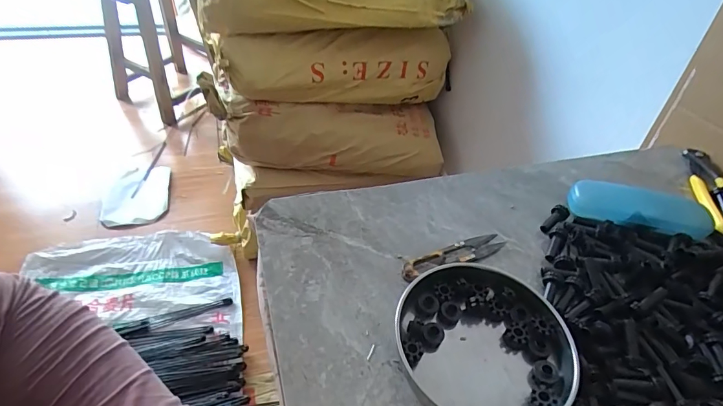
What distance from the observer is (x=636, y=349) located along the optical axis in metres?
0.34

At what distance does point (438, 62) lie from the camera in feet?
3.86

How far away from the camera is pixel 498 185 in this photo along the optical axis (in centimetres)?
50.5

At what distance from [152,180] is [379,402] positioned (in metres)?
1.62

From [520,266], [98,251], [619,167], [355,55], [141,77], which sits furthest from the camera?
[141,77]

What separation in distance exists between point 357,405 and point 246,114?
0.91 meters

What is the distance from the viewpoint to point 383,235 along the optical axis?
43.3 centimetres

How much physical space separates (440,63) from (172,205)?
1.10 metres

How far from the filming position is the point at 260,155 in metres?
1.15

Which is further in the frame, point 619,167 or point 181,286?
point 181,286

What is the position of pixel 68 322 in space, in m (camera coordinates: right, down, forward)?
(-0.191, 0.078, 0.273)

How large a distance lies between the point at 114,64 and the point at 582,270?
7.979 ft

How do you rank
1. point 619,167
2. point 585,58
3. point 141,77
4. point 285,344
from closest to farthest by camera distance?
point 285,344 → point 619,167 → point 585,58 → point 141,77

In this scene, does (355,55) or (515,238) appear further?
(355,55)

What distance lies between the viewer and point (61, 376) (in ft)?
0.81

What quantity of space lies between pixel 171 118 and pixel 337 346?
6.687ft

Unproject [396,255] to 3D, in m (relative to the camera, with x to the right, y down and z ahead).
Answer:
(0.034, 0.052, 0.414)

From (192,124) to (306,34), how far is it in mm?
1189

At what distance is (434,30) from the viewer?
3.498 feet

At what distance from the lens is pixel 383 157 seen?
1.20m

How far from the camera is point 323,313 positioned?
14.24 inches

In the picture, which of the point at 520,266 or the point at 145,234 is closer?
the point at 520,266

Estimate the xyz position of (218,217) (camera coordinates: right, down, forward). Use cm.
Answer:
(-50.3, 5.1, 146.9)
